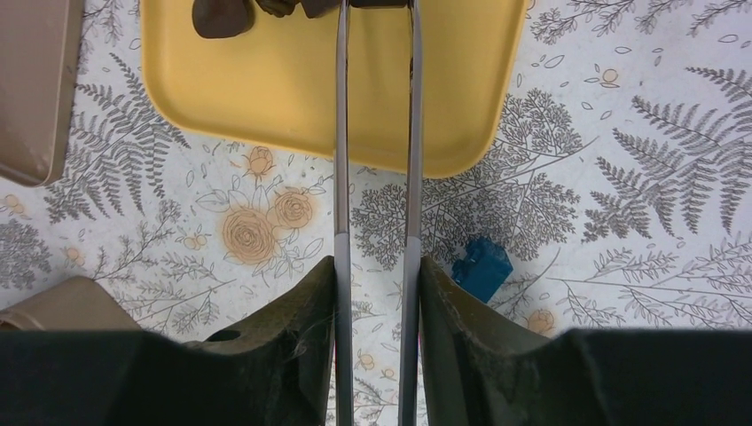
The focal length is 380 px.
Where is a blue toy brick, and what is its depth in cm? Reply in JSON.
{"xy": [481, 271], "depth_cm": 22.6}
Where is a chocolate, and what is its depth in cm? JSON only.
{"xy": [228, 24], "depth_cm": 22.0}
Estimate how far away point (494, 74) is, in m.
0.220
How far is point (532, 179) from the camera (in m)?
0.238
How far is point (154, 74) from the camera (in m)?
0.243
